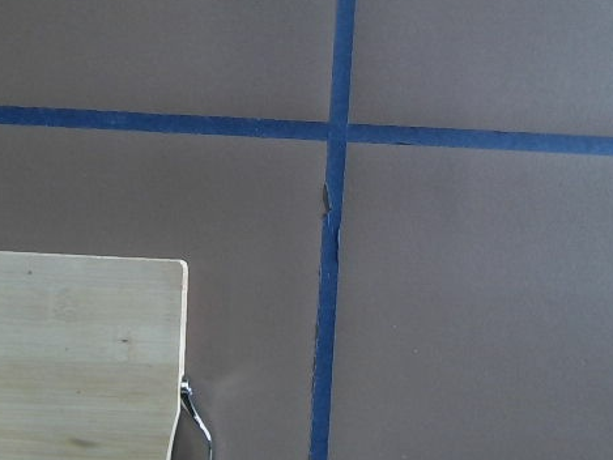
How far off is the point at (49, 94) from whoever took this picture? Roughly 32.9 centimetres
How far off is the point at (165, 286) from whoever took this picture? Roughly 31.7 centimetres
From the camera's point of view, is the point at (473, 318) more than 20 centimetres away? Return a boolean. True
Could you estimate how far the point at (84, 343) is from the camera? Roughly 31.2 centimetres
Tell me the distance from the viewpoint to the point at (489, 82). Roughly 34.2 centimetres
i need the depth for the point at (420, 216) Roughly 33.8 centimetres
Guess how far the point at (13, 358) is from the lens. Roughly 31.0 centimetres
